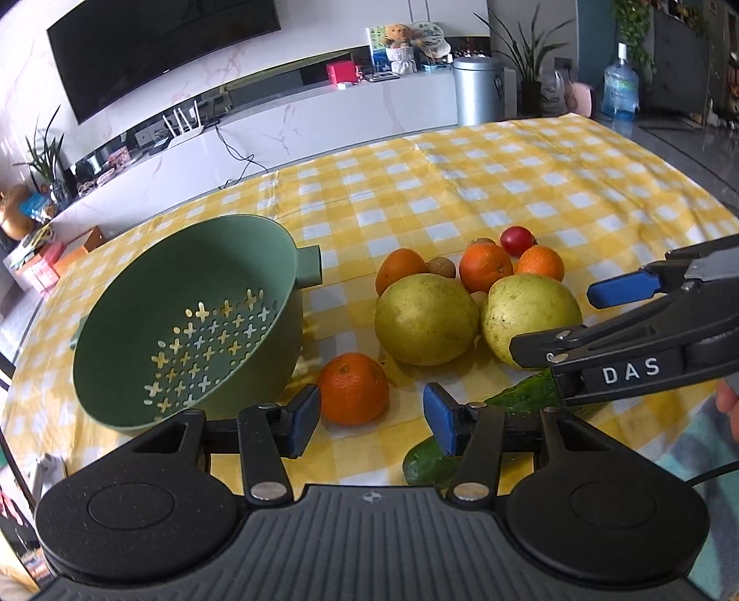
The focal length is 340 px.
camera to the point at x=106, y=114 distance pls
Answer:
1243 mm.
From the camera's point of view, is the point at x=140, y=406 or the empty green perforated plastic colander at x=185, y=319 farther away?
Answer:
The empty green perforated plastic colander at x=185, y=319.
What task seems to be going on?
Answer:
Picking up produce, perhaps to put in the colander
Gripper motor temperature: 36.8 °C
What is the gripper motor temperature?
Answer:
36.8 °C
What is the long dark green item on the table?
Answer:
A cucumber
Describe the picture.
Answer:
A black gripper reaches over a table with a yellow and white checked cloth, holding a green colander and assorted fruits and vegetables, with a TV and plants in the background.
